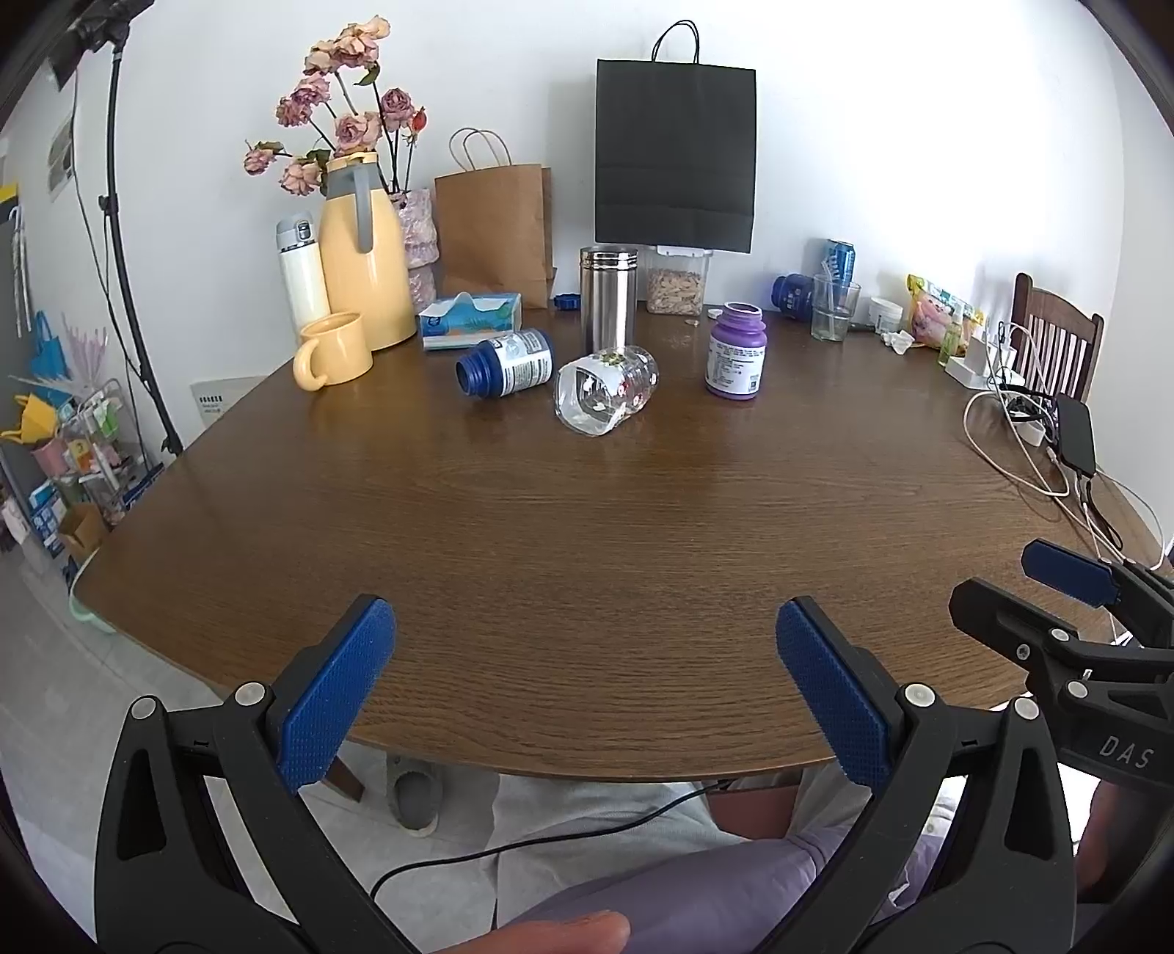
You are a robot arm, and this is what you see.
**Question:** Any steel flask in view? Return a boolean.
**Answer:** true

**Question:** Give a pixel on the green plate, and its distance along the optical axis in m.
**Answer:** green plate not visible

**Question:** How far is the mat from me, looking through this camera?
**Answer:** no mat in view

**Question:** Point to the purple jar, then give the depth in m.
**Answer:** [736, 353], 0.452 meters

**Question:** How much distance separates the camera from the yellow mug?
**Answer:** 0.526 meters

